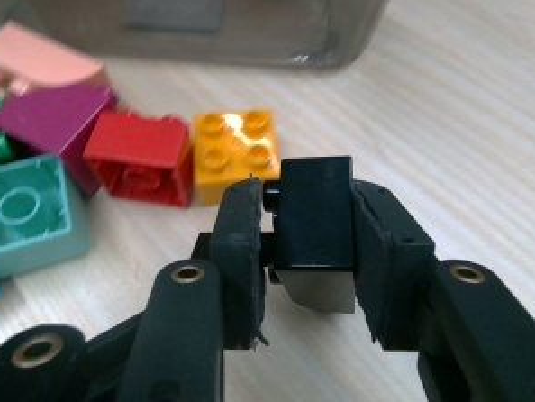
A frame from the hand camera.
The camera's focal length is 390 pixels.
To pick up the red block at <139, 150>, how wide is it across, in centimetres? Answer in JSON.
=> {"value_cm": 3.6}
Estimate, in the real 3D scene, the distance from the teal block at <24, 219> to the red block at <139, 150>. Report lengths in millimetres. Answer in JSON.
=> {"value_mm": 43}
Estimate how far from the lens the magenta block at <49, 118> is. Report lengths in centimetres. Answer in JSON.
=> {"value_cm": 13.6}
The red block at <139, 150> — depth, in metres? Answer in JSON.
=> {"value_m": 0.131}
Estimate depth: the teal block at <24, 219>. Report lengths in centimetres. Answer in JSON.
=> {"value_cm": 12.7}
